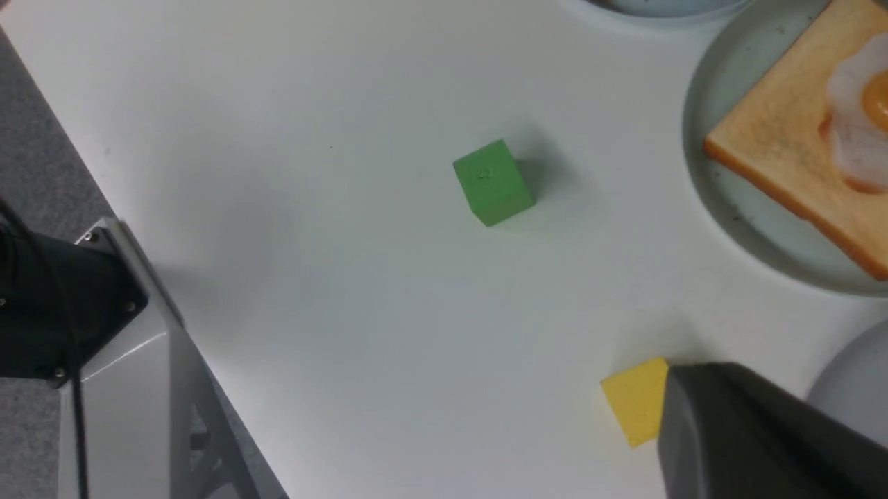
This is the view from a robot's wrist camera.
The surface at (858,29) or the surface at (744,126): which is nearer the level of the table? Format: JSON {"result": "surface at (744,126)"}
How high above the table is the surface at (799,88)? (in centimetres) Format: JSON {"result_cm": 2}
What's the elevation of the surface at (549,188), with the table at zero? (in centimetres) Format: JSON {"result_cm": 0}
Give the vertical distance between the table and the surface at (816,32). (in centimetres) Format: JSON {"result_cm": 3}
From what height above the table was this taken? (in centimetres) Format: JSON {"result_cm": 38}
